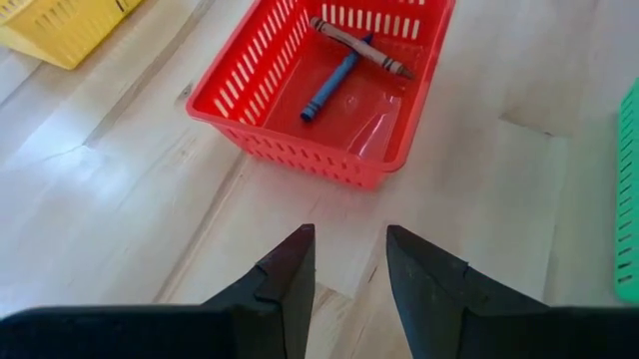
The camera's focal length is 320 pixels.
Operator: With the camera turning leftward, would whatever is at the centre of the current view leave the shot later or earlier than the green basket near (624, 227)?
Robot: Later
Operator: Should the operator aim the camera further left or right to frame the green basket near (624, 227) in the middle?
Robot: Right
